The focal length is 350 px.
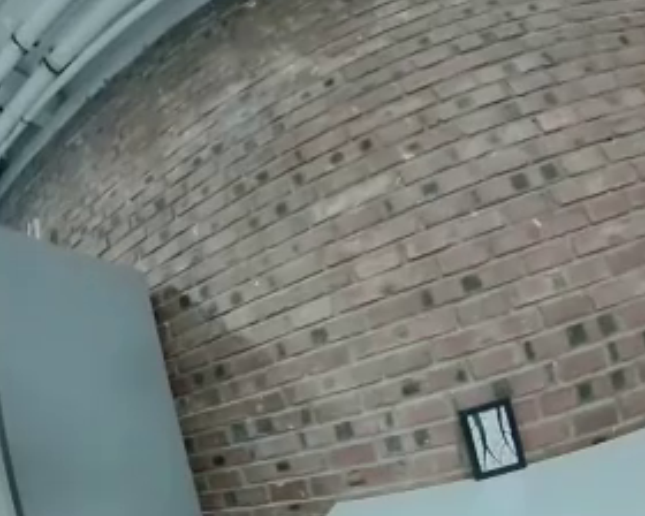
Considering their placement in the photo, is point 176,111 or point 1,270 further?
point 176,111

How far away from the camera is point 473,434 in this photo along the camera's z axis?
679mm

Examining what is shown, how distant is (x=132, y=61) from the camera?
139.3cm

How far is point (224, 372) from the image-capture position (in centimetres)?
88.2

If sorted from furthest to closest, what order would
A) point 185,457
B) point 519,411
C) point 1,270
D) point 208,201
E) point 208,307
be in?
1. point 208,201
2. point 208,307
3. point 185,457
4. point 519,411
5. point 1,270

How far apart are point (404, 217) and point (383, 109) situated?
12.37 inches

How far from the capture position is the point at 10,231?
0.566m

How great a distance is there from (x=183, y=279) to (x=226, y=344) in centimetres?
25.4

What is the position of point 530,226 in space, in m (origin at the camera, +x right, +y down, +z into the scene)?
(0.470, -0.089, 0.799)

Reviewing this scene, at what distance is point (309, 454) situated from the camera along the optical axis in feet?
2.501

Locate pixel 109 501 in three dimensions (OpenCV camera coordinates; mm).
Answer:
(-408, 461, 479)

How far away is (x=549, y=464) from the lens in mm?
613

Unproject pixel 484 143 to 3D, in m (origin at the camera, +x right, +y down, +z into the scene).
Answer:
(0.393, -0.286, 0.879)

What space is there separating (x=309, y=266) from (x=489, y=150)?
0.520 meters

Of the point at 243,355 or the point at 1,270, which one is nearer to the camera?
the point at 1,270

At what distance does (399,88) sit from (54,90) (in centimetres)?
134.7

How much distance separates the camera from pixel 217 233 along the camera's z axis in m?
1.008

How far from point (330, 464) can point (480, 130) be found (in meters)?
0.892

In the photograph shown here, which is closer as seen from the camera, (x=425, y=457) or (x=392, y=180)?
(x=425, y=457)

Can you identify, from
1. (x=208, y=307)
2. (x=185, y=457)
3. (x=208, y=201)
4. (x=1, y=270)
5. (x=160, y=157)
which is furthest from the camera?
(x=160, y=157)

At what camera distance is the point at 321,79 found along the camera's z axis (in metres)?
1.058

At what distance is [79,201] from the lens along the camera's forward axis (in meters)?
1.257

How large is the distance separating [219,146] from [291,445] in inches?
35.82
